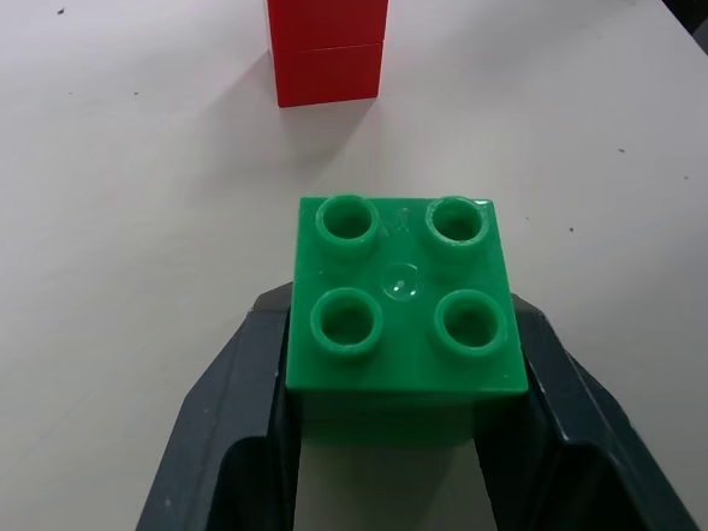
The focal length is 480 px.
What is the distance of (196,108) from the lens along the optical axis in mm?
142

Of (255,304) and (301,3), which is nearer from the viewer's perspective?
(255,304)

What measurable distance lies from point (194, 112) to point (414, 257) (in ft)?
0.326

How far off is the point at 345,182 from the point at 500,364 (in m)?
0.076

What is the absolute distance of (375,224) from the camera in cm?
7.3

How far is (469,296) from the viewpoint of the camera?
6.7 centimetres

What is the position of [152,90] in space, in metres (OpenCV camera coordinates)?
(-0.063, -0.055, 0.146)

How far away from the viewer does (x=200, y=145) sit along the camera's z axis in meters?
0.134

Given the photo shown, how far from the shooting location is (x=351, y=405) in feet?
0.226

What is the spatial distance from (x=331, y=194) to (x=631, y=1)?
0.144 meters

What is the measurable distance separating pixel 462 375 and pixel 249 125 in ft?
0.338

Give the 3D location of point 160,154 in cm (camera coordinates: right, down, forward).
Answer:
(-5.5, -3.1, 13.2)

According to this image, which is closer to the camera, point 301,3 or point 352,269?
point 352,269

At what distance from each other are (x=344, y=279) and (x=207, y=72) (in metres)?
0.111

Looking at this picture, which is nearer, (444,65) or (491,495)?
(491,495)

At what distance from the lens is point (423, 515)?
0.244 feet

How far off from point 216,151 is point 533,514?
0.114 m

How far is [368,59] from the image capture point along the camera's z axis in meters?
0.136

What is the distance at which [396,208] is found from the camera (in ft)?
0.258

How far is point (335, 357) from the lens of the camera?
64mm

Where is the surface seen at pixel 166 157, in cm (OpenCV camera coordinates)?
(-5.3, -3.0, 13.2)
